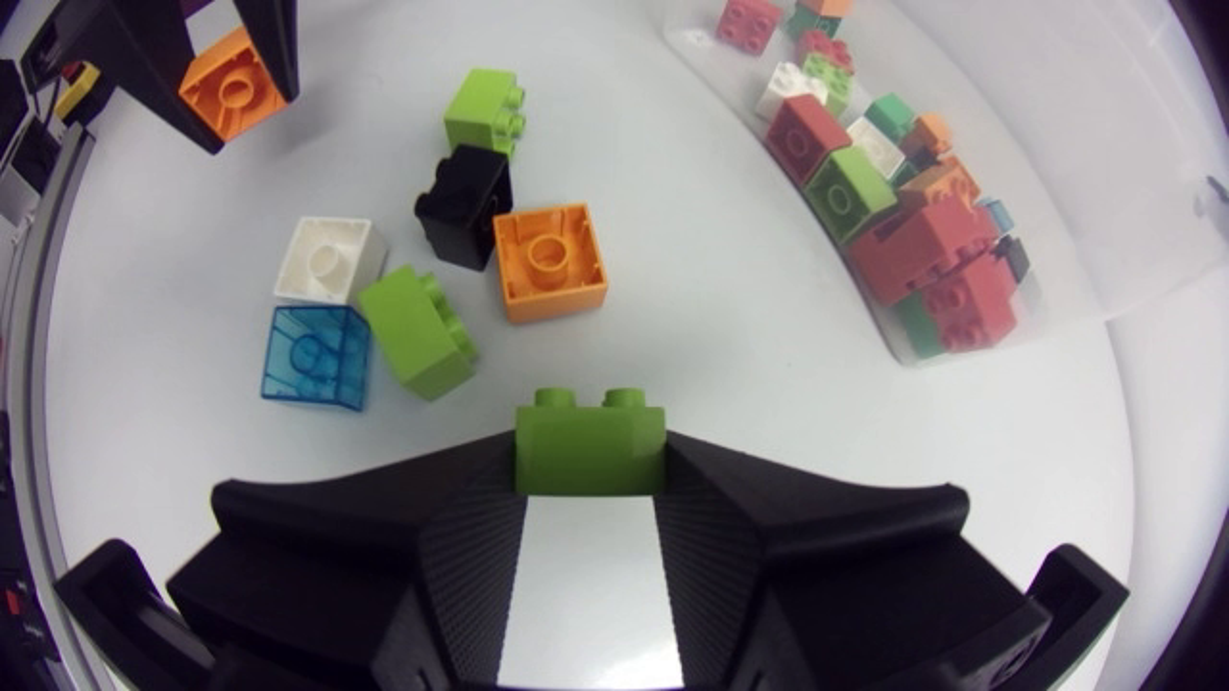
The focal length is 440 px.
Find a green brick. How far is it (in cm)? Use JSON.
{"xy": [590, 440], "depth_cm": 8.4}
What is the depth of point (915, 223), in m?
0.125
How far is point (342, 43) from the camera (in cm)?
19.5
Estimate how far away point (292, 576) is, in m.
0.035
